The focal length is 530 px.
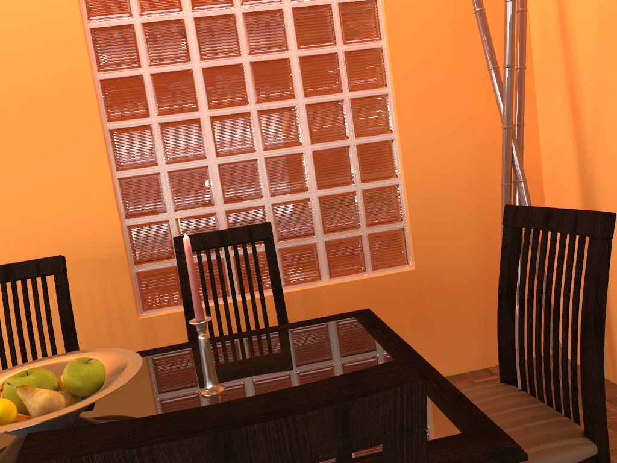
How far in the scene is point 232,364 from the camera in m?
1.08

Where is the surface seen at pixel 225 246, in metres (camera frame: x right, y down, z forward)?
(-0.24, 0.04, 1.53)

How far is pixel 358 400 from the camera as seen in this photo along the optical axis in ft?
1.20

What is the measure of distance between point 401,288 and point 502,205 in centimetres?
51

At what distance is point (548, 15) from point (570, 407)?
1416 mm

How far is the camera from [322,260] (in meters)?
2.10

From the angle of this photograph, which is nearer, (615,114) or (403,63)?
(615,114)

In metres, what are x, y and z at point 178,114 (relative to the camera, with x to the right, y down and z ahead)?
(-0.47, -0.43, 1.94)

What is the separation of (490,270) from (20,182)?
5.96 feet

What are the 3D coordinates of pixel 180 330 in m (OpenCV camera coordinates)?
(-0.48, 0.37, 2.01)

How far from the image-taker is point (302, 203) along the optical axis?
206 cm

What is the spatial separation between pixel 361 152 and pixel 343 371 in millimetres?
1250

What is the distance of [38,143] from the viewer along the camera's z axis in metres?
1.87

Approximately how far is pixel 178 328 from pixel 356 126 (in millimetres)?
1025

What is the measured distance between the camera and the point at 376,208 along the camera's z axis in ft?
6.92

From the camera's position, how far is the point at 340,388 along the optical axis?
377 millimetres

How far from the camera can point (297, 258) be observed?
2.08 meters

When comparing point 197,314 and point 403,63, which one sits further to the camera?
point 403,63

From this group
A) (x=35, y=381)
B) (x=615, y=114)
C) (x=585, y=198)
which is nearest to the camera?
(x=35, y=381)

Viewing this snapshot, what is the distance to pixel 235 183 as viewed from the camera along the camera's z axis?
2.01 meters

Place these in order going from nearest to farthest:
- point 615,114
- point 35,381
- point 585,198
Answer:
1. point 35,381
2. point 615,114
3. point 585,198

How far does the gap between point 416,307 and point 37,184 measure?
1494mm

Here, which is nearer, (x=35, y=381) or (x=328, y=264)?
(x=35, y=381)
